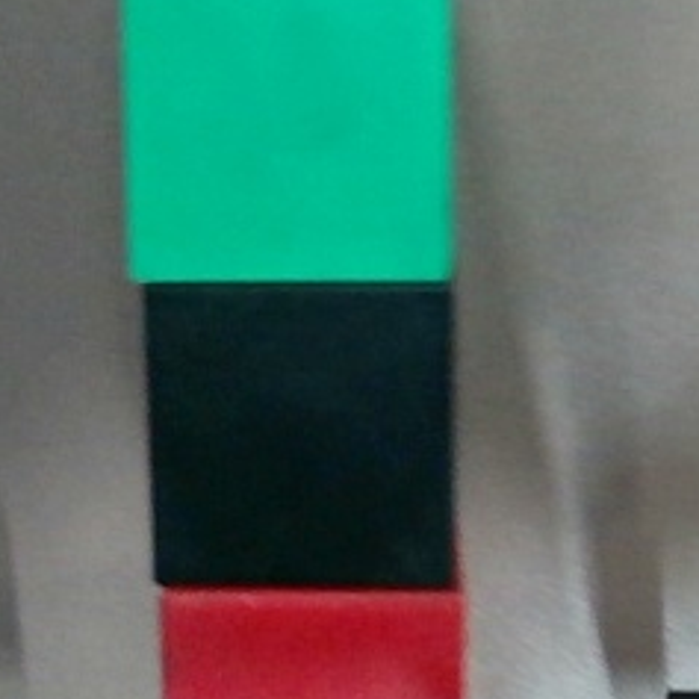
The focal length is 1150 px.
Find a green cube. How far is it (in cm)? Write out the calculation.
Location: (284, 75)
Edge pixels: (127, 122), (449, 116)
Size in the image = sqrt((449 - 127)^2 + (122 - 116)^2) = 322 px
Real size ≈ 3.6 cm
Distance from the camera = focal length * real size / size in the image = 1150 * 3.6 / 322 = 12.9 cm
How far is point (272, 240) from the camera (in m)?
0.13
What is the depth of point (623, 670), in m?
0.16
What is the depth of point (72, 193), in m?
0.16
